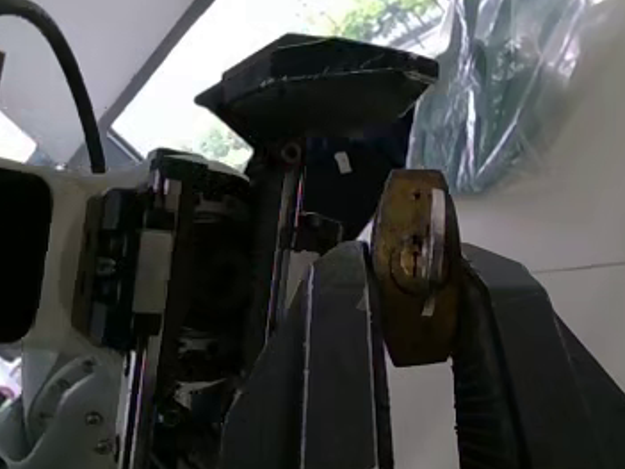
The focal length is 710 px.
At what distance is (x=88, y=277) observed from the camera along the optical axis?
6.75 inches

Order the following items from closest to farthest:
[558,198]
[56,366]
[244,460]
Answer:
[244,460] → [56,366] → [558,198]

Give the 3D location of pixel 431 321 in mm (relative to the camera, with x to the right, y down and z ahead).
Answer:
(15, 11, 90)

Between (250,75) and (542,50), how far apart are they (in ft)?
1.531

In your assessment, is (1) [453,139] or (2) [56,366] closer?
(2) [56,366]

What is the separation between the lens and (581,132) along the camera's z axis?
509 millimetres

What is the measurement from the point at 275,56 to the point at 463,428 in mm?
101

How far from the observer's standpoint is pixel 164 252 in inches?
6.29

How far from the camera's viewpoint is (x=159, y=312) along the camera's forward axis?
0.158 metres

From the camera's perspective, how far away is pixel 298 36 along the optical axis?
0.516ft

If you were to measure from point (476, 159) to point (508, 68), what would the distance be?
84 millimetres

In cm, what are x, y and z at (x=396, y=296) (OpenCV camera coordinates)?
(1.1, 0.8, 9.0)

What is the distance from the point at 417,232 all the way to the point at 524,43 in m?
0.533

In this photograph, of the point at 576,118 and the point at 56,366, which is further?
the point at 576,118

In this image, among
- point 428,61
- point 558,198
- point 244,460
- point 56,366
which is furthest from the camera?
point 558,198

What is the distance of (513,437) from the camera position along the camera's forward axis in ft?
0.207

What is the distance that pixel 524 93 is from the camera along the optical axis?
0.559 metres

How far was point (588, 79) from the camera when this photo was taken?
55.1 centimetres

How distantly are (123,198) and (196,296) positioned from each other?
2.9cm

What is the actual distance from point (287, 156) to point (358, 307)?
9.6 centimetres

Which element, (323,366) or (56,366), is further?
(56,366)

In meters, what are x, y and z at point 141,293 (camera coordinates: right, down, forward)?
(-0.038, 0.013, 0.158)

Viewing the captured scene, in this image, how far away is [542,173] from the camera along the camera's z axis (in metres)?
0.516
